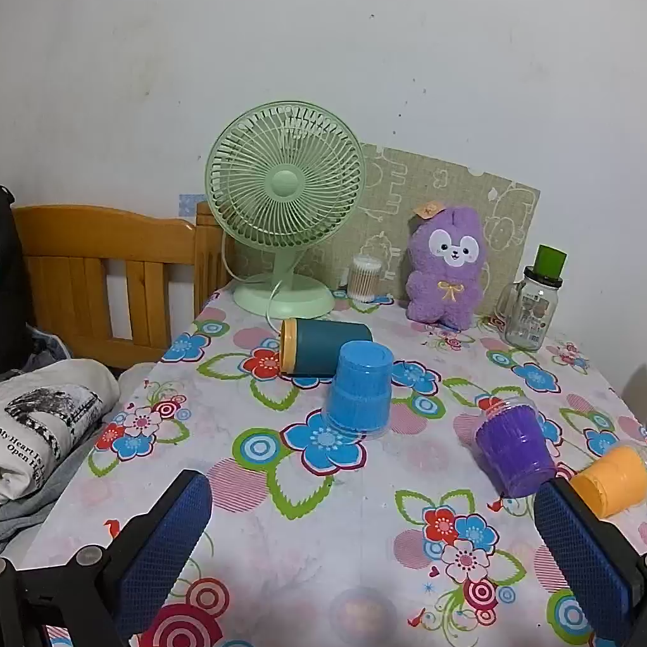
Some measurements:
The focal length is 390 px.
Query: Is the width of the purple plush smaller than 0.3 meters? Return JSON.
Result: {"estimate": true}
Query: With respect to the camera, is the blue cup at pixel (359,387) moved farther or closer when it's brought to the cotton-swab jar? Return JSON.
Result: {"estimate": "farther"}
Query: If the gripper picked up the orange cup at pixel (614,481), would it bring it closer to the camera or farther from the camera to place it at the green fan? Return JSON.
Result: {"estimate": "farther"}
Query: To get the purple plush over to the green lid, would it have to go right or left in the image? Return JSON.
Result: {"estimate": "right"}
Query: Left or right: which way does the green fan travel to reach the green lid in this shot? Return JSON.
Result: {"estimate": "right"}
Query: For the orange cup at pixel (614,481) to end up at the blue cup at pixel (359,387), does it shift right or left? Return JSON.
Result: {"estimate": "left"}
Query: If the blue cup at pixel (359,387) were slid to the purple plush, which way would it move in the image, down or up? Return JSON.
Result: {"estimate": "up"}
